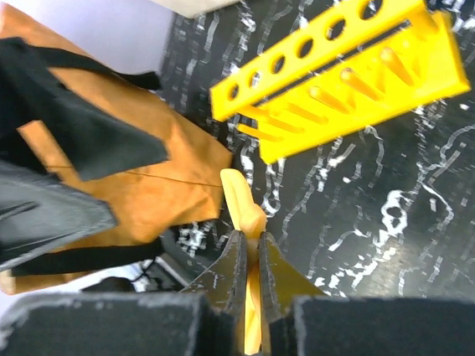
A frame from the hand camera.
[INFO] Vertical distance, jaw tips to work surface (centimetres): 21.4
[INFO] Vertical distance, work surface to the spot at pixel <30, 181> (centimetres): 28.7
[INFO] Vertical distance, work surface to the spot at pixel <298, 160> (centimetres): 0.0
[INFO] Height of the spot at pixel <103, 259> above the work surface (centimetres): 13.6
